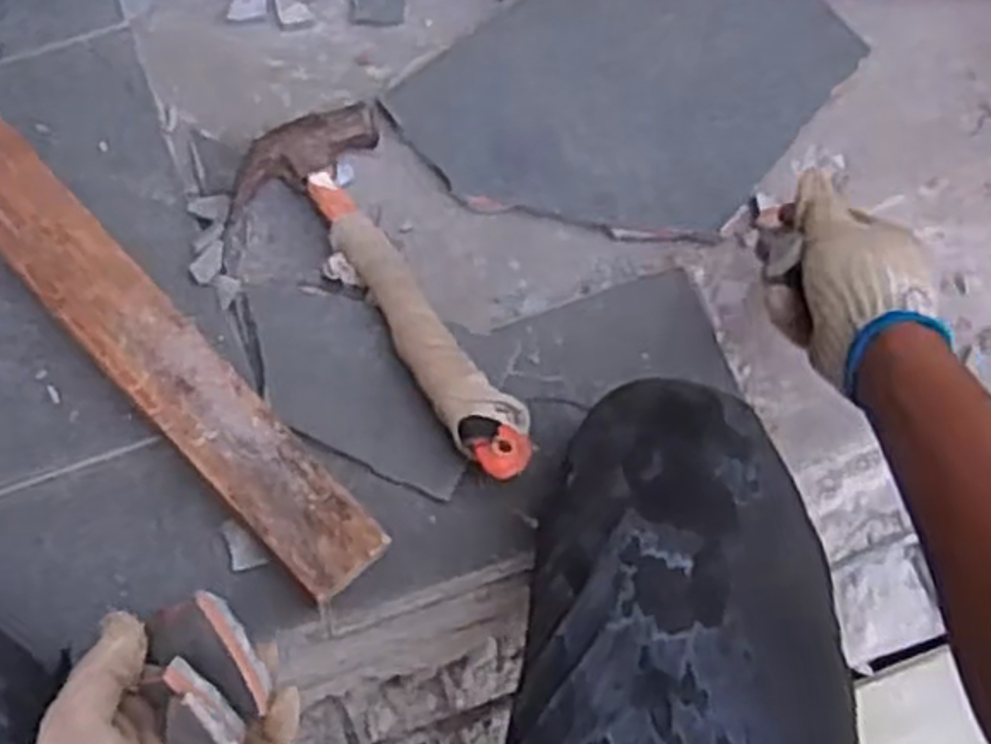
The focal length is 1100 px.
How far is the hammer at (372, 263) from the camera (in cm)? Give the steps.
Edges: (305, 114), (496, 480)
Physical size across the line of sight: about 26.9 cm
Size in the image = sqrt((496 - 305)^2 + (480 - 114)^2) = 413 px
Distance = focal length * physical size / size in the image = 1100 * 26.9 / 413 = 71.6 cm
